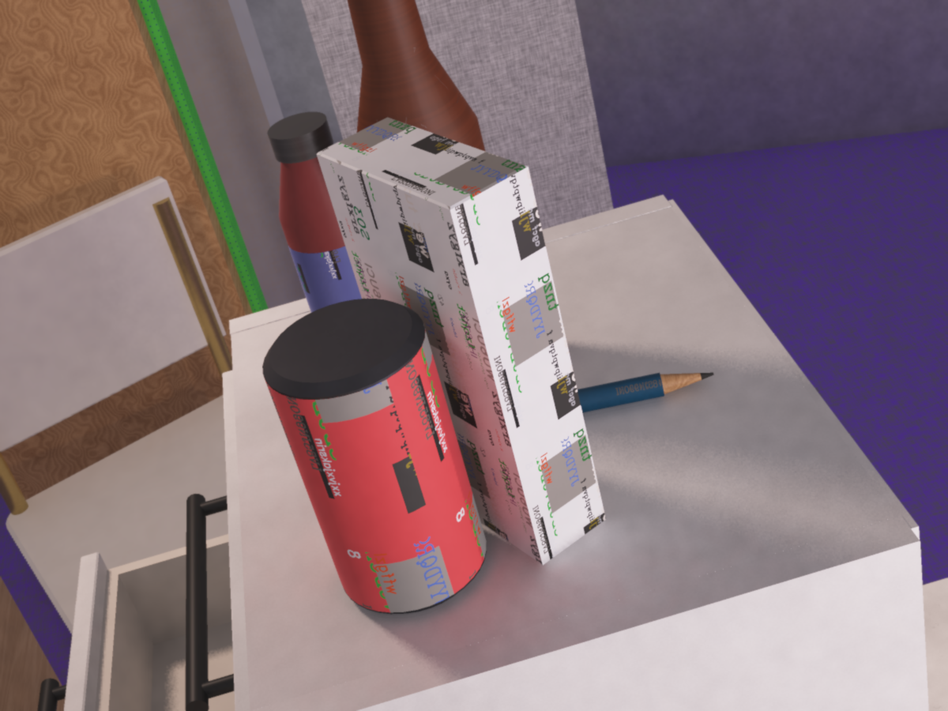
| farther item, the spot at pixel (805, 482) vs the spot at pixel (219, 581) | spot at pixel (219, 581) |
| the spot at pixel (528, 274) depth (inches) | 19.9 |
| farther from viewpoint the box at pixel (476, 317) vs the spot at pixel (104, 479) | spot at pixel (104, 479) |
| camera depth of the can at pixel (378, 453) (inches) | 20.1 |
